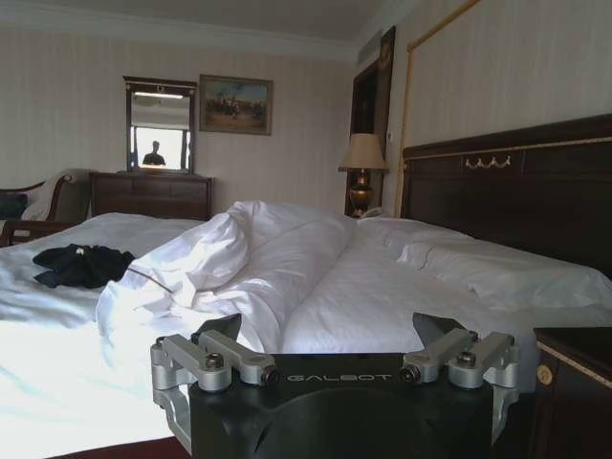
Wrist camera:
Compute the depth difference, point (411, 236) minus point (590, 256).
0.62 meters
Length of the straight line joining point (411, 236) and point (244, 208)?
1.04 meters
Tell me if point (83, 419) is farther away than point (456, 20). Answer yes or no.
no
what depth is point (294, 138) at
4.41 meters
